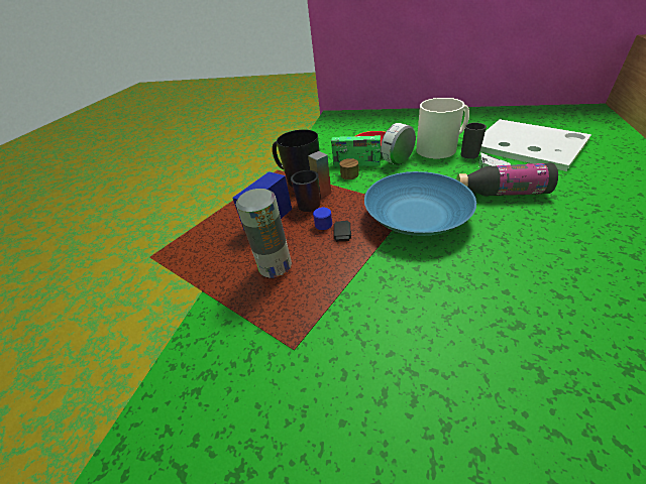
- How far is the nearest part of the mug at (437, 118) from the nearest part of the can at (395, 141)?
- about 1.6 cm
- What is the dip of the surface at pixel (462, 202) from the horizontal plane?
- about 46°
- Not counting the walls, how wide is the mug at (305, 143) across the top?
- about 8.4 cm
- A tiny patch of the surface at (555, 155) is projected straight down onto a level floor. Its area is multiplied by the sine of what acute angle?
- about 89°
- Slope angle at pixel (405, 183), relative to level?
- about 46°
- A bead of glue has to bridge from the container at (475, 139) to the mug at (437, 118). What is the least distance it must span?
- about 1.0 cm
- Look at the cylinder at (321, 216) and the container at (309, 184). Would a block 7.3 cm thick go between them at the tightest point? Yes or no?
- no
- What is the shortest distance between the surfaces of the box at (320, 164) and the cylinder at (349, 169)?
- about 5.6 cm
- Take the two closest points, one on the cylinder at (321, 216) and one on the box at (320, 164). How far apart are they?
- about 7.2 cm
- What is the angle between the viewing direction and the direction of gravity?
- about 49°
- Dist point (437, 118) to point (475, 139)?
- about 9.4 cm
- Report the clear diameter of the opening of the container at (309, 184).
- about 4.4 cm
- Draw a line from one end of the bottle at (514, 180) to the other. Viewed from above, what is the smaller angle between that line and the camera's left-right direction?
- about 5°
